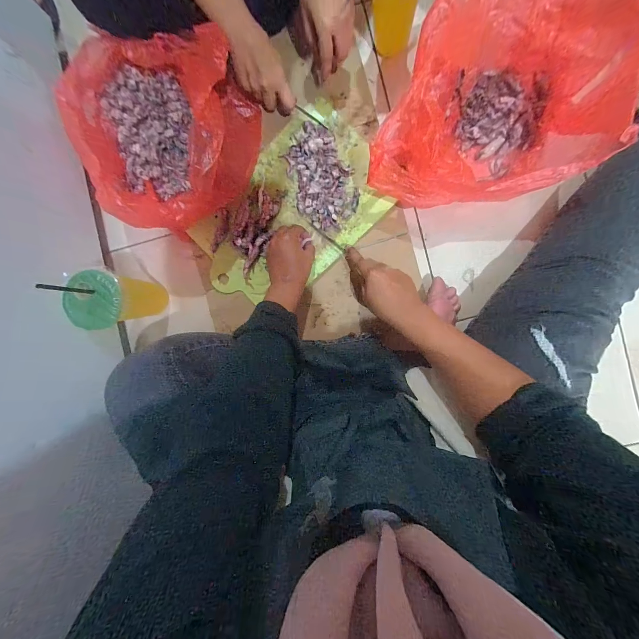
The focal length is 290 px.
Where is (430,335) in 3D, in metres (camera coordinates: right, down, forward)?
(0.148, 0.022, 0.387)

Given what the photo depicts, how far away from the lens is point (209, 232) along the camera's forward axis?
53.7cm

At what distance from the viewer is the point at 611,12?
1.175 feet

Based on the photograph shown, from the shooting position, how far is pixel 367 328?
1.756 feet

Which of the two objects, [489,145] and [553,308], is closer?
[553,308]

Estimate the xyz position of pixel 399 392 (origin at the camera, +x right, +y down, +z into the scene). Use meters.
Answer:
(0.114, 0.105, 0.415)

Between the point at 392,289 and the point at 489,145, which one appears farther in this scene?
the point at 489,145

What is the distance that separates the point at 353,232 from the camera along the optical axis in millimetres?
537

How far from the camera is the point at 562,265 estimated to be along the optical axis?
16.64 inches

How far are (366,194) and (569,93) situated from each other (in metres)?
0.320

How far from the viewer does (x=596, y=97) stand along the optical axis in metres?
0.395

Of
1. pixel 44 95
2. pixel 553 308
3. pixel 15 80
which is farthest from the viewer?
pixel 44 95

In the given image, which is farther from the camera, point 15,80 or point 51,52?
point 51,52

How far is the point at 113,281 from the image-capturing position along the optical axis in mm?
420

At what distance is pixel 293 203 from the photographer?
546mm

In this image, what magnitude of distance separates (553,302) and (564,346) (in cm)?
6.1

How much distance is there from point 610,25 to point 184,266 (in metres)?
0.705

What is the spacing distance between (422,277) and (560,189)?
292mm

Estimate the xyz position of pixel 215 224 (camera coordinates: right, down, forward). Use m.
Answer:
(-0.192, -0.175, 0.534)

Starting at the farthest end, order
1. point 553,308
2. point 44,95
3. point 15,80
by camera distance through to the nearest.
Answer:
point 44,95, point 15,80, point 553,308

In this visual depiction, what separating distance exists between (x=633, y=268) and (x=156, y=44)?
0.772 meters

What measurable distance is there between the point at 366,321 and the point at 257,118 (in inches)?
16.70

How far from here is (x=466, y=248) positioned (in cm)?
54.1
